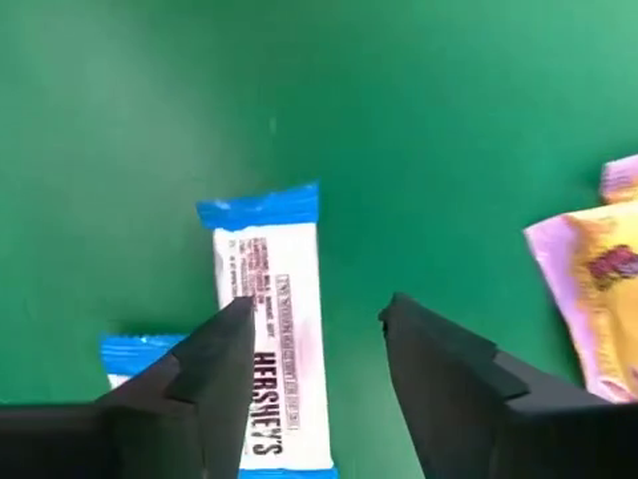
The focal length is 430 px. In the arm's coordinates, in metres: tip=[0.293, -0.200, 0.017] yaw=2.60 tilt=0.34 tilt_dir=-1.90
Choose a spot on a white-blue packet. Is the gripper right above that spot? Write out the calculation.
White-blue packet: at (279, 331)
Spot straight below the gripper: (324, 303)
Error right in the image: about -0.013 m
Error up in the image: about -0.008 m
Image right, in the arm's axes = (cos(yaw), sin(yaw)) = (cos(2.60), sin(2.60)) = (-0.857, 0.516)
Image up, in the arm's axes = (-sin(yaw), cos(yaw)) = (-0.516, -0.857)
Move = error right * image right + error up * image up = -0.013 * (-0.857, 0.516) + (-0.008) * (-0.516, -0.857) = (0.015, 0.000) m
Target = tip + move = (0.293, -0.200) + (0.015, 0.000) = (0.308, -0.200) m
Distance to move = sqrt(0.015^2 + 0.000^2) = 0.015 m
Lined up (within 0.02 m)? 0.015 < 0.02, so yes
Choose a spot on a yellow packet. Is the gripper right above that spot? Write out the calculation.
Yellow packet: at (636, 278)
Spot straight below the gripper: (324, 303)
Error right in the image: about 0.081 m
Error up in the image: about 0.008 m
Image right, in the arm's axes = (cos(yaw), sin(yaw)) = (cos(2.60), sin(2.60)) = (-0.857, 0.516)
Image up, in the arm's axes = (-sin(yaw), cos(yaw)) = (-0.516, -0.857)
Move = error right * image right + error up * image up = 0.081 * (-0.857, 0.516) + 0.008 * (-0.516, -0.857) = (-0.074, 0.035) m
Target = tip + move = (0.293, -0.200) + (-0.074, 0.035) = (0.219, -0.165) m
Distance to move = sqrt((-0.074)^2 + 0.035^2) = 0.082 m
Lined up (within 0.02 m)? 0.082 >= 0.02, so no
